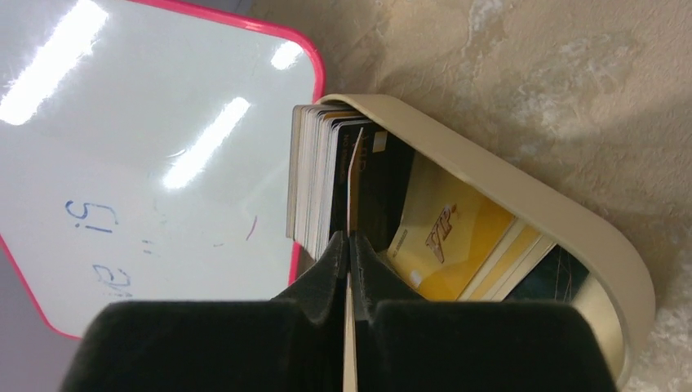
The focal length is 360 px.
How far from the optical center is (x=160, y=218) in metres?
0.293

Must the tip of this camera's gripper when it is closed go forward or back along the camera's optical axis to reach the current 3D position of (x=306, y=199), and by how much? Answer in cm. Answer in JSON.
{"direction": "forward", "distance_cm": 4.8}

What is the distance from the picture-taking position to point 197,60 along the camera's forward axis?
0.684ft

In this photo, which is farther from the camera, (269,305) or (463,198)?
(463,198)

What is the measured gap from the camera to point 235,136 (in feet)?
0.769

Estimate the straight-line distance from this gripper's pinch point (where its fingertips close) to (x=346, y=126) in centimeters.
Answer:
5.2

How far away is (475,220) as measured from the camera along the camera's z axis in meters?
0.167

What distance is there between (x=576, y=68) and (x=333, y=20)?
0.158 metres

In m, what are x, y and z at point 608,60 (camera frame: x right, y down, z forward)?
(0.094, -0.052, 0.129)

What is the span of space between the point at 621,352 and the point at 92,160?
337mm

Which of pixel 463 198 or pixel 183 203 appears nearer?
pixel 463 198

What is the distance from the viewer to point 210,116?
229 millimetres

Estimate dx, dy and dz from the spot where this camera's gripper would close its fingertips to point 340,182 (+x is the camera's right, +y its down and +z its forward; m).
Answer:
(-0.004, -0.025, 0.025)

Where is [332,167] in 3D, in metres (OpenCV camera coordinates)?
(-0.010, -0.016, 0.171)

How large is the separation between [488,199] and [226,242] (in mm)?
217

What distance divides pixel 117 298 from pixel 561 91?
433mm

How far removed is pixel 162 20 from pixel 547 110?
207mm

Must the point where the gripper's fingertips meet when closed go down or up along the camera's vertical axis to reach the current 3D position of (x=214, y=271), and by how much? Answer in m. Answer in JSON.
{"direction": "down", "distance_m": 0.048}

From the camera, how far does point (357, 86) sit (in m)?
0.232

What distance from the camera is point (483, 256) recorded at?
0.167 m

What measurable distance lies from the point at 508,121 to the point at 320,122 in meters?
0.088

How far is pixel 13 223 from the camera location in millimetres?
329

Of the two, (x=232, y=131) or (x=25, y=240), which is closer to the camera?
(x=232, y=131)

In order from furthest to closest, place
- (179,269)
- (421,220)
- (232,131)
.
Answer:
(179,269) → (232,131) → (421,220)

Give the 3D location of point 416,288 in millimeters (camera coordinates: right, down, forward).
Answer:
(37, 50, 203)

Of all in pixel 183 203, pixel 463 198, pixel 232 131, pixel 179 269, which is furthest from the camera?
pixel 179 269

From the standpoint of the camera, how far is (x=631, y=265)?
0.393ft
